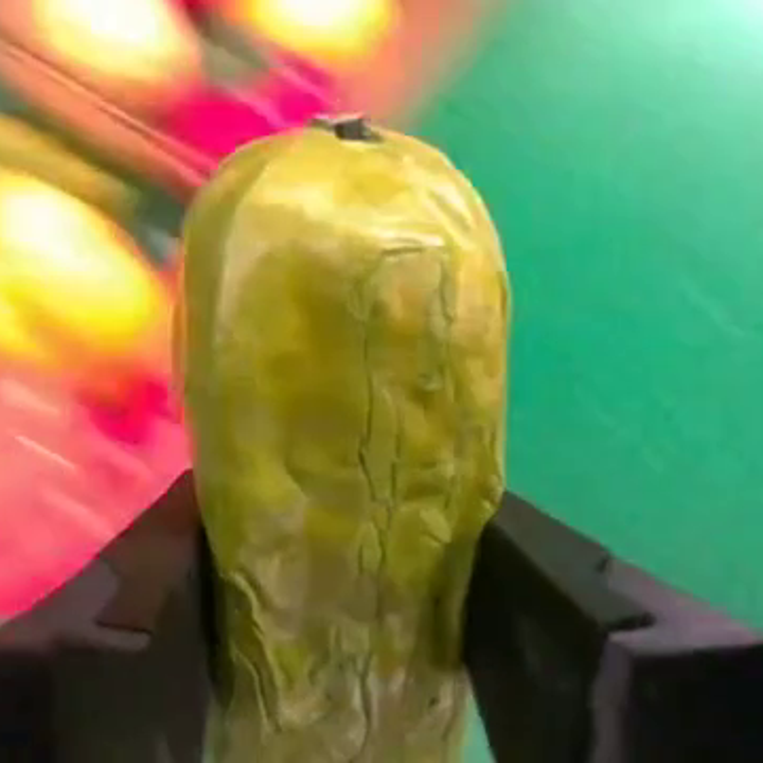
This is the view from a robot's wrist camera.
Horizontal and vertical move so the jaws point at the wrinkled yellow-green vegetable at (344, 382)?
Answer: I'd say 0.004 meters to the left and 0.029 meters up.
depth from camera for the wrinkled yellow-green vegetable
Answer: Approximately 0.075 meters.
